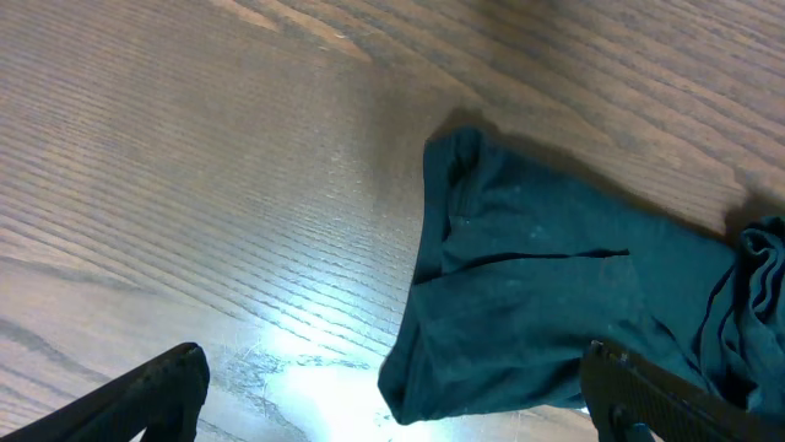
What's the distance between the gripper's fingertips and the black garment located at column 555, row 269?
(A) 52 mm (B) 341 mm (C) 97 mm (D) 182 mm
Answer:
(D)
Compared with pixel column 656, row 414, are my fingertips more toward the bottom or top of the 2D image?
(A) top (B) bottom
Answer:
(A)
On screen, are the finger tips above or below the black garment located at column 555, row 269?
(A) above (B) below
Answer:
(B)
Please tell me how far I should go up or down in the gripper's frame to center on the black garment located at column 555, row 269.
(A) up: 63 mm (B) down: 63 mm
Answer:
(B)
